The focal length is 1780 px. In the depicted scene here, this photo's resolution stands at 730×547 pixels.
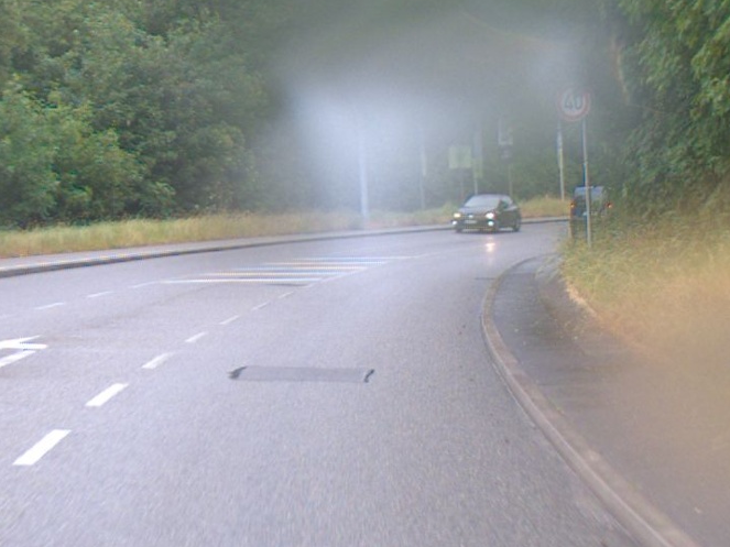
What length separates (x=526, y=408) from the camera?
1365cm

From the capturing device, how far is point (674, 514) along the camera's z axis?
857cm

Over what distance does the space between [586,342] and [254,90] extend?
172 ft

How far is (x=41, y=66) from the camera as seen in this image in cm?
6953

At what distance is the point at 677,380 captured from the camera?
13.8 metres

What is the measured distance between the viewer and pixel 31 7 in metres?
69.2

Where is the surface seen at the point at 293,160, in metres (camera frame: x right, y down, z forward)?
(-3.04, -4.60, 75.23)

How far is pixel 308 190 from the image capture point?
79.9 m

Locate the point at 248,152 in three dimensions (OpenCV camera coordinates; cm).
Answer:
(-445, -437, 6710)

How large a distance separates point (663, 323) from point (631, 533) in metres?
7.48

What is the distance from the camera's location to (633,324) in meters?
17.7

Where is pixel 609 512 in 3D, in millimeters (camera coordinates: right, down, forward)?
(1231, 1151, 9179)

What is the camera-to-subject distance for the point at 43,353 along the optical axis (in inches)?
688

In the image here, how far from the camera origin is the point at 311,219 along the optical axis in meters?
69.3
